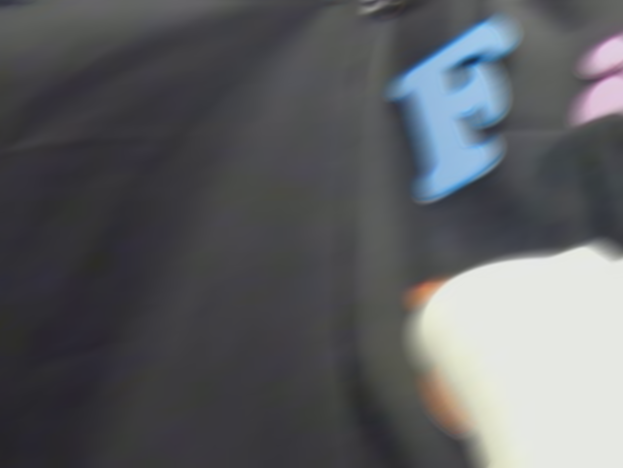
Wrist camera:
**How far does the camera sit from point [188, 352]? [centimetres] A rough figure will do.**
76

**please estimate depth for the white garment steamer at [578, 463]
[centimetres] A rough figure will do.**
9

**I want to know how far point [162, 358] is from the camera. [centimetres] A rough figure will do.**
74

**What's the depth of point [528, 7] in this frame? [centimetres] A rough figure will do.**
76

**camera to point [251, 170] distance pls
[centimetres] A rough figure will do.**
83

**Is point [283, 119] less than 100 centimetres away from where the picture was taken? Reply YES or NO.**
YES

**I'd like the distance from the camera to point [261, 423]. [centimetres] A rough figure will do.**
79

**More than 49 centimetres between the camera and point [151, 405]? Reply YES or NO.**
YES

